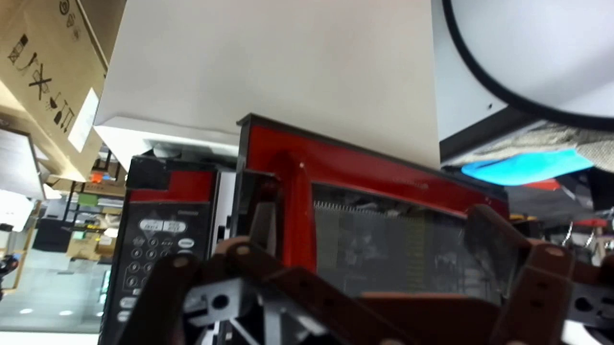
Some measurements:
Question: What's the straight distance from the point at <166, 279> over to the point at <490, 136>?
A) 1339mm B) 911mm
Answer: B) 911mm

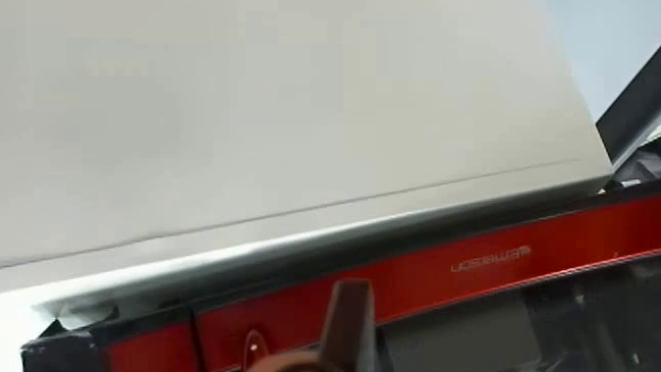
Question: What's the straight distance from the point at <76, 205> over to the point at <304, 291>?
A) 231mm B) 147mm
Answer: B) 147mm

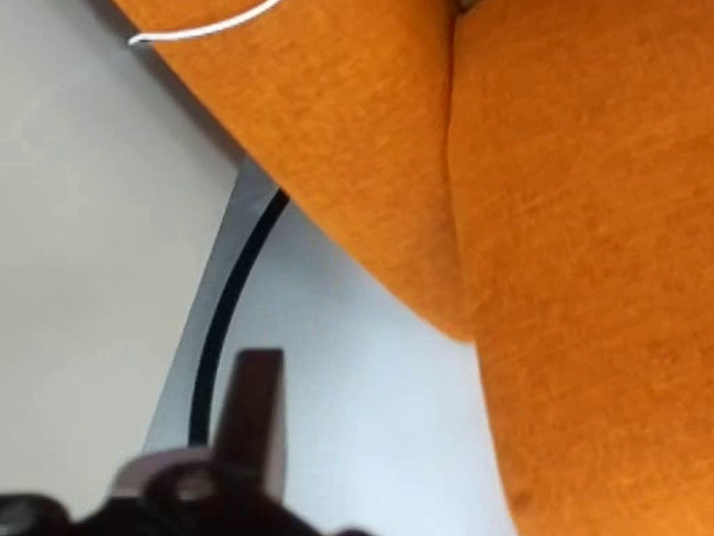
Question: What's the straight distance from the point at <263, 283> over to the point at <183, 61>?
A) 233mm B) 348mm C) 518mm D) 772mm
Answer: C) 518mm

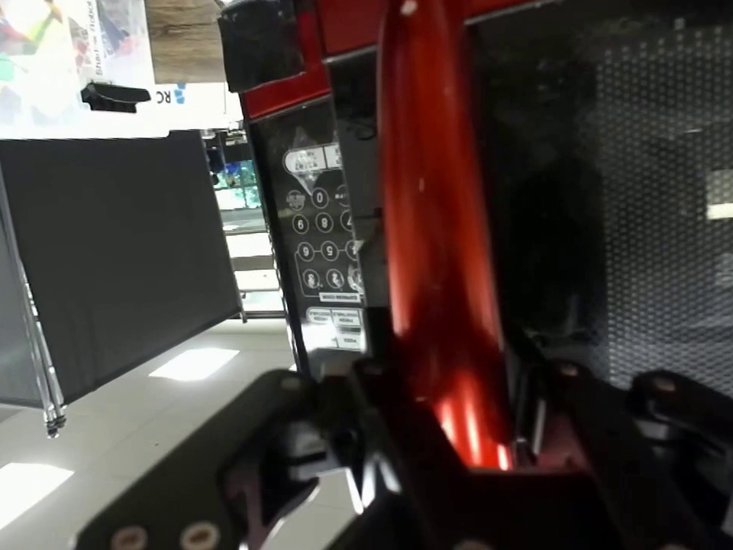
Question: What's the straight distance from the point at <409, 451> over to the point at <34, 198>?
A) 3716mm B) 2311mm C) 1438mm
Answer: C) 1438mm

